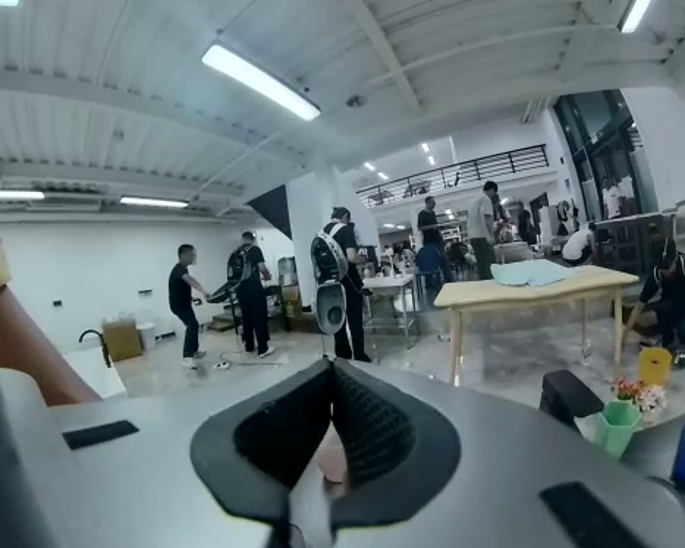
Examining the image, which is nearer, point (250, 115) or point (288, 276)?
point (250, 115)

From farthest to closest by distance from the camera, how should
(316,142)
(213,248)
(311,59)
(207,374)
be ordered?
(213,248), (316,142), (207,374), (311,59)

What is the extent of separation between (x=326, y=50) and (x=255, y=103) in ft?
3.165

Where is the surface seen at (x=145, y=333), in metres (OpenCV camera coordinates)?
(-3.765, 1.243, 3.394)

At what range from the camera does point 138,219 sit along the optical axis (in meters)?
3.461

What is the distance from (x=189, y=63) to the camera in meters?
1.146

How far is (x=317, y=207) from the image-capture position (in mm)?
3665

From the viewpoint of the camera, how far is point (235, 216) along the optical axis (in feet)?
17.077

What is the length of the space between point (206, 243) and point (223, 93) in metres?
4.120

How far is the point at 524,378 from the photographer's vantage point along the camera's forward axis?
60.03 inches

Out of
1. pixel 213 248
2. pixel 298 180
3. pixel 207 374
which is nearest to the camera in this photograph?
pixel 207 374

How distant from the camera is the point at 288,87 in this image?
1.464 metres

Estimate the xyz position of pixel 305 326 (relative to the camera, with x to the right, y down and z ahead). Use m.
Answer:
(-0.664, 0.960, 4.014)

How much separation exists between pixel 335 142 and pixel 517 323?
143.30 inches

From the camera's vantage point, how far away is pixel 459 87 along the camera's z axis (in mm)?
1984

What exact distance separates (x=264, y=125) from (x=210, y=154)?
1.022 metres

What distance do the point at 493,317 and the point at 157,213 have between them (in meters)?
6.497

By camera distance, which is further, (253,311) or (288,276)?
(288,276)

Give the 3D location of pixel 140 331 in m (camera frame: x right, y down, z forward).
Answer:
(-3.827, 1.204, 3.298)

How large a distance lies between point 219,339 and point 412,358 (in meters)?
3.671

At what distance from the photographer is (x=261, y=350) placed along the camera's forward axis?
324.3 centimetres

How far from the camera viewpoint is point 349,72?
5.567 feet
